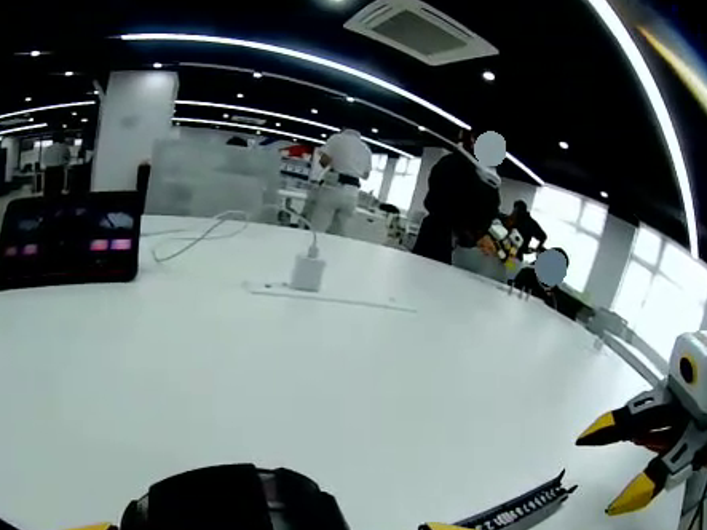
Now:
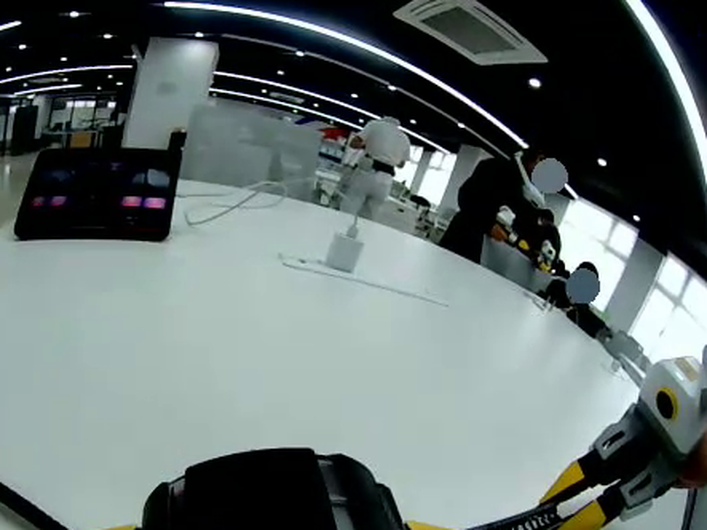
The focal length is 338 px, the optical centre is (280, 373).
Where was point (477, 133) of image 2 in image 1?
[439, 134]
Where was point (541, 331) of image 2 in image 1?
[518, 321]
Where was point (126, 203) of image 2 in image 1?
[94, 247]
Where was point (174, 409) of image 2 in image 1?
[151, 440]
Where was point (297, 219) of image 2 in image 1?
[261, 244]
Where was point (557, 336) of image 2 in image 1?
[535, 324]
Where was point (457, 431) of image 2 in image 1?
[429, 433]
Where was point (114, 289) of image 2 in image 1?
[88, 332]
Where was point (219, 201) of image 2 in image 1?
[184, 235]
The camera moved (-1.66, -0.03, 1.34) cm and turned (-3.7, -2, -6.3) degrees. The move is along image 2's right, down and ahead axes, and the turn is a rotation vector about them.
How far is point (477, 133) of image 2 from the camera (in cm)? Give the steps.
In image 1: (439, 134)
Lens distortion: too large to triangulate
Depth ≈ 360.1 cm
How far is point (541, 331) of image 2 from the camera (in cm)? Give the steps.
In image 1: (518, 321)
Lens distortion: too large to triangulate
Depth ≈ 68.0 cm
